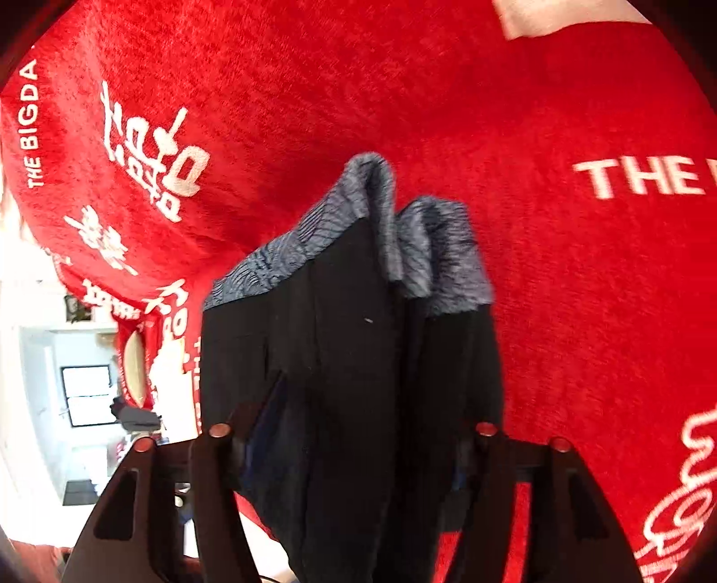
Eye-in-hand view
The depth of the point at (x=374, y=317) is 118 mm.
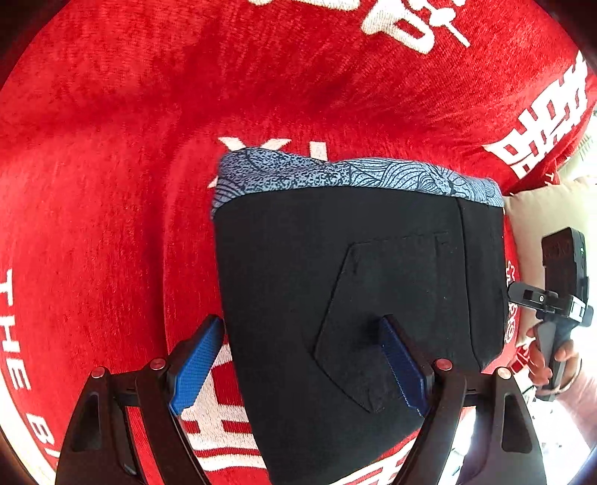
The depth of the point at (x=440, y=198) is 146 mm.
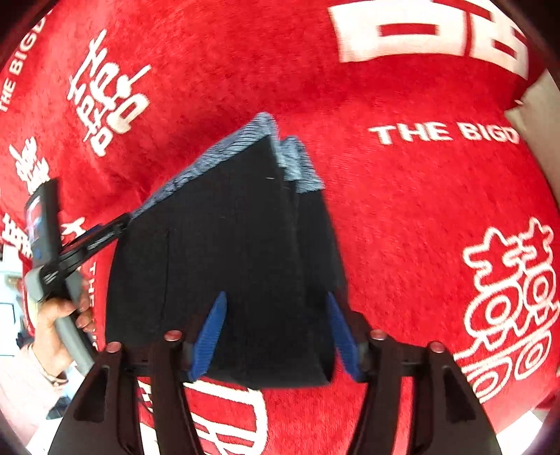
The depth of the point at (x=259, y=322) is 136 mm.
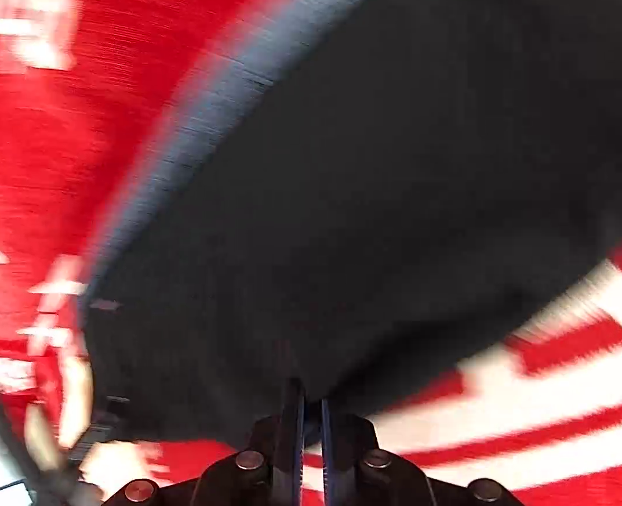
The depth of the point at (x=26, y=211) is 267 mm.
